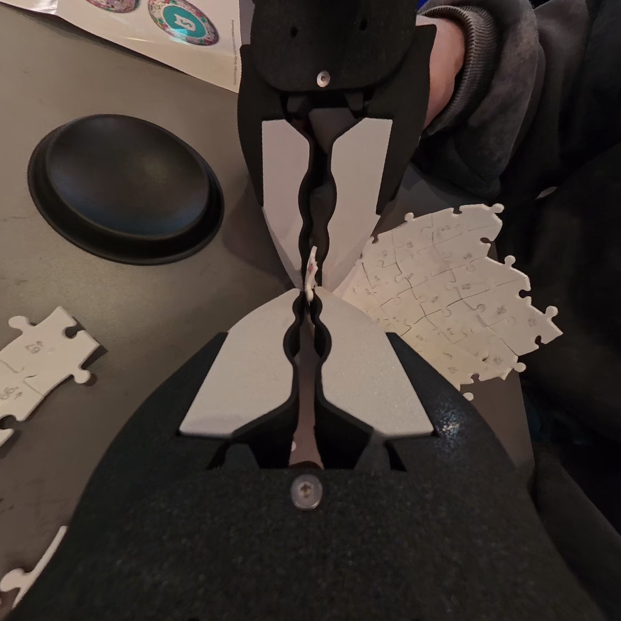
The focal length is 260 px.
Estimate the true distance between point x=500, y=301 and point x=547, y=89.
Approximately 26.8 cm
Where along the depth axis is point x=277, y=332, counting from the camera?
Approximately 9.5 cm
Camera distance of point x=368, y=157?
Approximately 12.3 cm
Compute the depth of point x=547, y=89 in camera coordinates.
Approximately 26.3 cm
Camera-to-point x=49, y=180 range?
Approximately 12.2 cm
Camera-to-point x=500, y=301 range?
Approximately 16.2 cm
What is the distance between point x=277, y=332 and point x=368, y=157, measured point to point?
Approximately 9.4 cm
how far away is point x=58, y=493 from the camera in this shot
Approximately 10.8 cm
